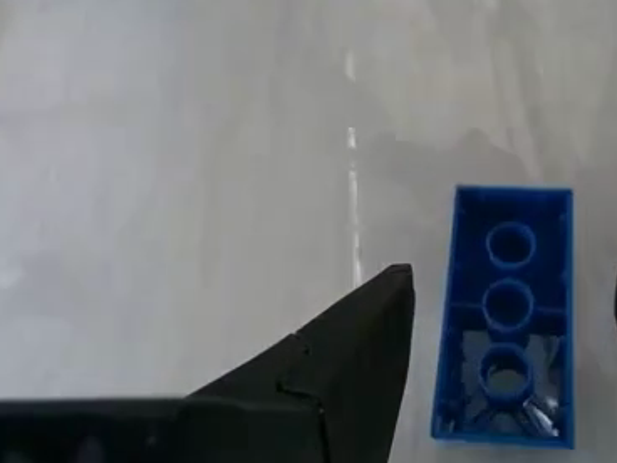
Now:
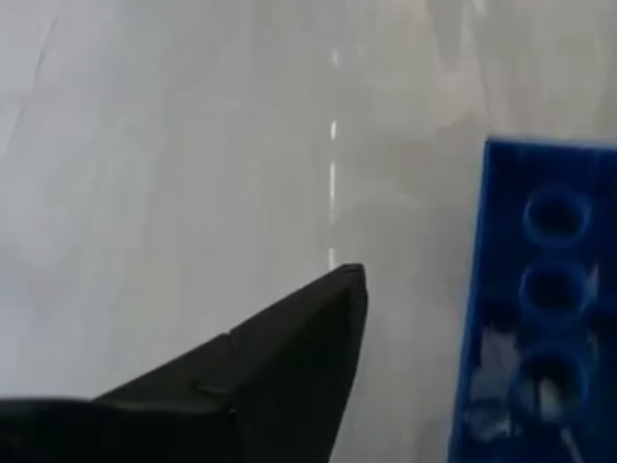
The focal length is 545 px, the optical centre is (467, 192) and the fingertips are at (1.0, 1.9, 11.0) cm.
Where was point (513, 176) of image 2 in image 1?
[477, 214]
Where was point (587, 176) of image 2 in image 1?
[535, 213]
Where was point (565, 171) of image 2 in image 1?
[518, 209]
